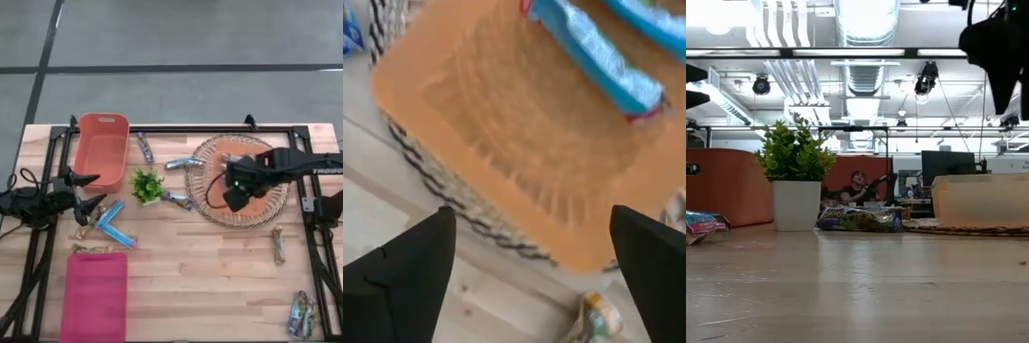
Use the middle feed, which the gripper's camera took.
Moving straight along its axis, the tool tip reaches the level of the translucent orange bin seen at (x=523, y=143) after 14.8 centimeters.
